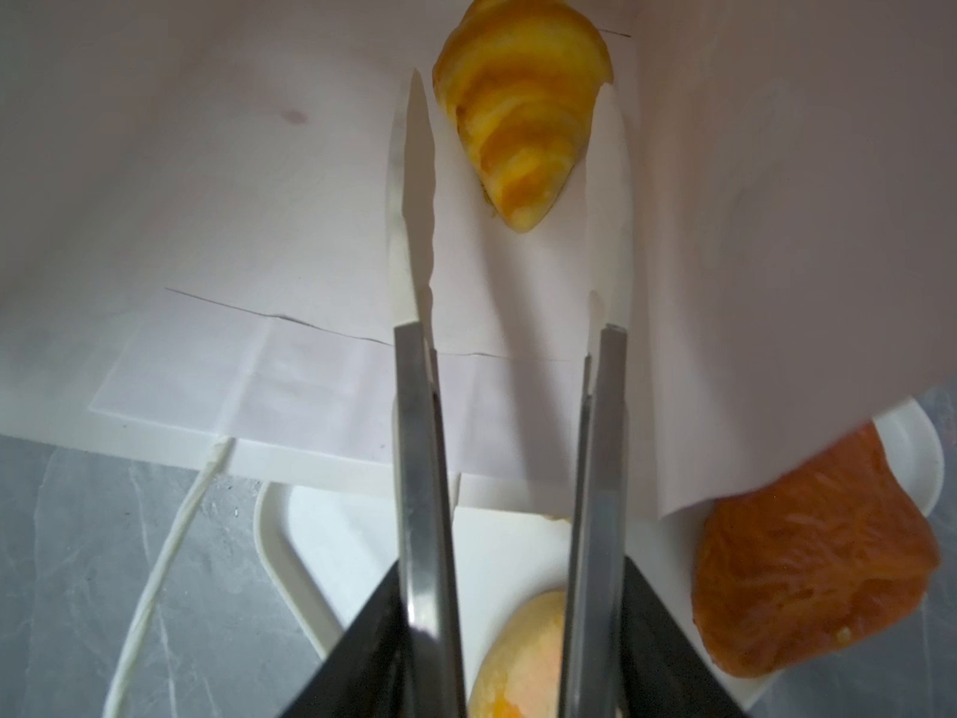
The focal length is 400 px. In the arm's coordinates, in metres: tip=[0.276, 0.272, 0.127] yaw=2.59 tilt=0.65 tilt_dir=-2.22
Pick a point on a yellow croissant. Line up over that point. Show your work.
Yellow croissant: pixel (524, 118)
Going straight down, the gripper lands at: (489, 494)
Offset right in the picture ~ 0.011 m
Offset up in the picture ~ 0.146 m
Picture right, in the arm's axes = (cos(yaw), sin(yaw)) = (cos(2.59), sin(2.59)) = (-0.852, 0.524)
Picture up, in the arm's axes = (-sin(yaw), cos(yaw)) = (-0.524, -0.852)
Move = offset right * picture right + offset up * picture up = 0.011 * (-0.852, 0.524) + 0.146 * (-0.524, -0.852) = (-0.086, -0.119) m
Target = tip + move = (0.276, 0.272) + (-0.086, -0.119) = (0.190, 0.153) m
Distance to move = sqrt((-0.086)**2 + (-0.119)**2) = 0.147 m
Lined up before the move (within 0.02 m)? 0.147 >= 0.02, so no
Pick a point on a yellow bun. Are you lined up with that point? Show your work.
Yellow bun: pixel (524, 659)
Going straight down, the gripper lands at: (489, 494)
Offset right in the picture ~ 0.013 m
Offset up in the picture ~ -0.057 m
Picture right, in the arm's axes = (cos(yaw), sin(yaw)) = (cos(2.59), sin(2.59)) = (-0.852, 0.524)
Picture up, in the arm's axes = (-sin(yaw), cos(yaw)) = (-0.524, -0.852)
Move = offset right * picture right + offset up * picture up = 0.013 * (-0.852, 0.524) + (-0.057) * (-0.524, -0.852) = (0.019, 0.055) m
Target = tip + move = (0.276, 0.272) + (0.019, 0.055) = (0.295, 0.327) m
Distance to move = sqrt(0.019**2 + 0.055**2) = 0.058 m
Lined up (within 0.02 m)? 0.058 >= 0.02, so no
